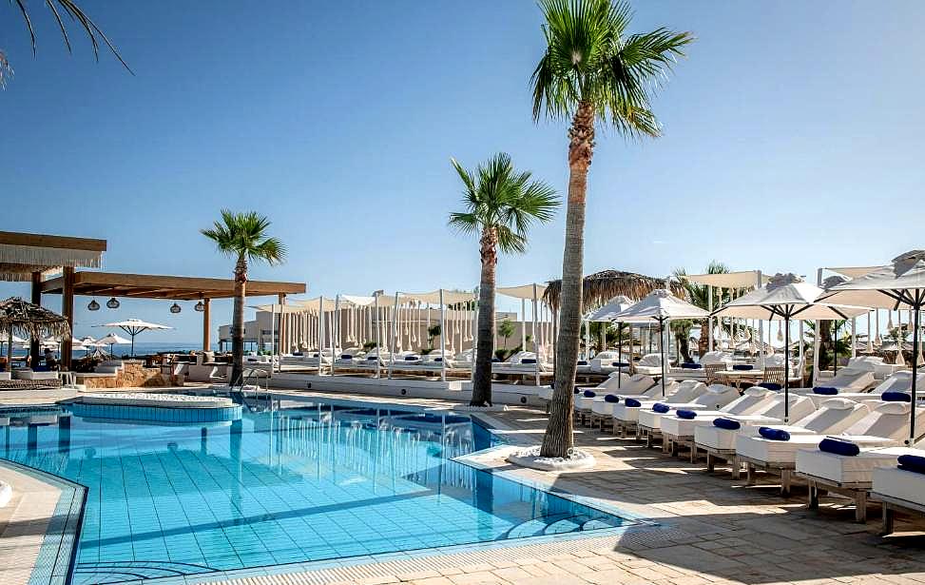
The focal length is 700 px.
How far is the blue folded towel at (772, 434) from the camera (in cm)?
678.5
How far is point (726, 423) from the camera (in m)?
7.688
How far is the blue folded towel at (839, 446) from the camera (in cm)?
579.7
